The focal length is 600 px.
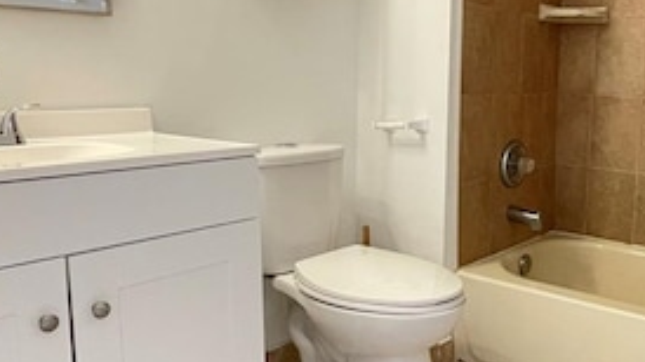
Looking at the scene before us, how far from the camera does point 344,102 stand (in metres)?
2.11

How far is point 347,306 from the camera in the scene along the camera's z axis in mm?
1482

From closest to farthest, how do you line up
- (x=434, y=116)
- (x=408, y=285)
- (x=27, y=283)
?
(x=27, y=283) < (x=408, y=285) < (x=434, y=116)

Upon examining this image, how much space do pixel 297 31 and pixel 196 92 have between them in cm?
40

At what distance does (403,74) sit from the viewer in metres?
1.98

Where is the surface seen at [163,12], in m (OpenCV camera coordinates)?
(-0.39, -0.44, 1.66)

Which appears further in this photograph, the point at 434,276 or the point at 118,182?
the point at 434,276

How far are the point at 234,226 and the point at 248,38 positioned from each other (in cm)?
72

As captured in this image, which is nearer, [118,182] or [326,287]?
[118,182]

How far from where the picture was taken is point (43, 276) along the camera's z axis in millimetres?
1125

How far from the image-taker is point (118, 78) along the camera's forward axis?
1.61m

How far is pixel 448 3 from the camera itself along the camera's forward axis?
1822 mm

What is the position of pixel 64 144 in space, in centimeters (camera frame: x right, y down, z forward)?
(-54, -8, 143)

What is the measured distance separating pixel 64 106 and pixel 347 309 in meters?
0.81

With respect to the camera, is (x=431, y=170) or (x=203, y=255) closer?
(x=203, y=255)

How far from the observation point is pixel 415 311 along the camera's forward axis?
143 cm

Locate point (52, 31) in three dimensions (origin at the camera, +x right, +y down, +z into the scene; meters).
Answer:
(-0.59, -0.34, 1.50)

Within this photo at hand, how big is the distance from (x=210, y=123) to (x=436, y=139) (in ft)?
2.26

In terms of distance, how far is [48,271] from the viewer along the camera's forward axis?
113 centimetres

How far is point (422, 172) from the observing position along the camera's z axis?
6.49 feet

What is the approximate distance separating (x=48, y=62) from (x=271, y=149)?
608 mm

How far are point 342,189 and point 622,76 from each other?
3.75ft

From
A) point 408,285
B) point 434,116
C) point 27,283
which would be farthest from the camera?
point 434,116
